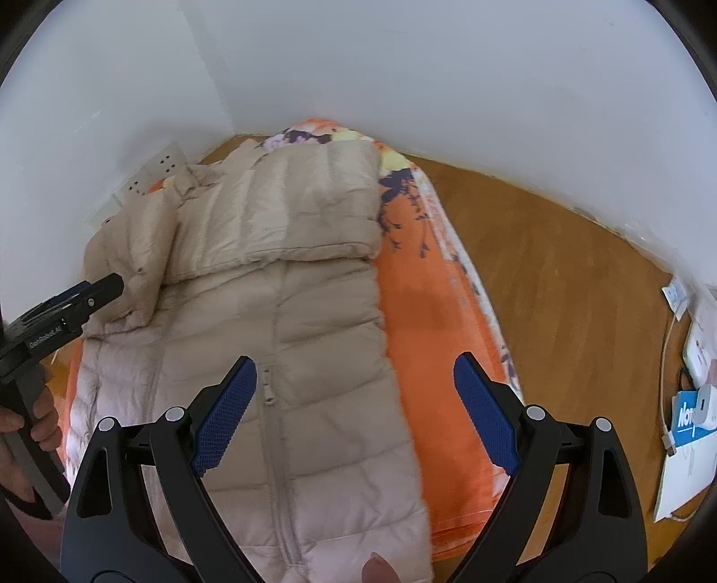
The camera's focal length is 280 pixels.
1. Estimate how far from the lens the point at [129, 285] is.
8.1 inches
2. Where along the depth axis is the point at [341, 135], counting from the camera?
13.2 inches
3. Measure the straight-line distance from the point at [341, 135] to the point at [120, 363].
15.2 inches
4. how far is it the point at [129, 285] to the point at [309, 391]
8.2 inches
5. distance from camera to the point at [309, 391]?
6.5 inches
